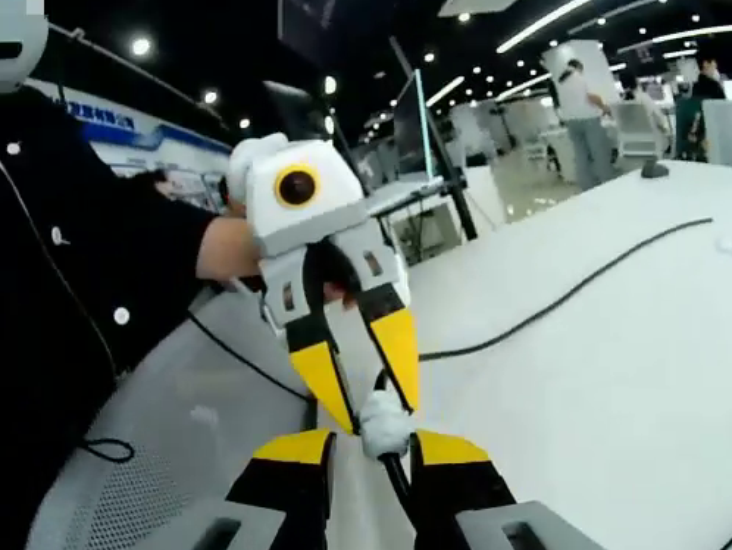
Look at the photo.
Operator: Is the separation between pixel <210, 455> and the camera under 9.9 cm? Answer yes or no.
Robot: No.
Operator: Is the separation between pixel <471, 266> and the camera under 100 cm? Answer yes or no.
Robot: Yes.
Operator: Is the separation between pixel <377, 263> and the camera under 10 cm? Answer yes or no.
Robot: No.
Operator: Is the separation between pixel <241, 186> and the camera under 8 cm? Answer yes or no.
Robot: No.
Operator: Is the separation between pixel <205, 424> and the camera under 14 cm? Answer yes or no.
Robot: No.
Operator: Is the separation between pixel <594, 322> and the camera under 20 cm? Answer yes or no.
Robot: No.
